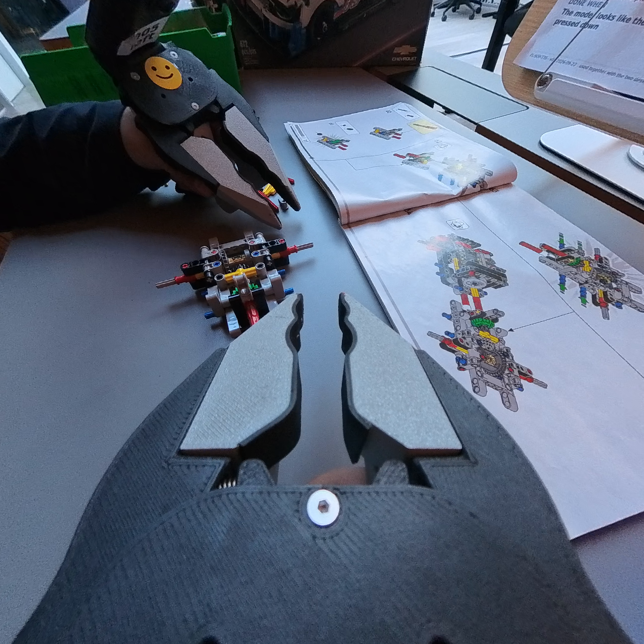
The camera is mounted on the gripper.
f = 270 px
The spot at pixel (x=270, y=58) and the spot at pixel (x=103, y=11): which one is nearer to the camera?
The spot at pixel (x=103, y=11)

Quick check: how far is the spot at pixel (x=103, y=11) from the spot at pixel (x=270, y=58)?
0.543m

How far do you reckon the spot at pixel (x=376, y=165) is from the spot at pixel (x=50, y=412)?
0.370m

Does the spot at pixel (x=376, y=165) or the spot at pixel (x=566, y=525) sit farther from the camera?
The spot at pixel (x=376, y=165)

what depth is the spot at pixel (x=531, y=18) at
0.269m

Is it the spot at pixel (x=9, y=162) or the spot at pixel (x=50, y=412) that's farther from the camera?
The spot at pixel (x=9, y=162)

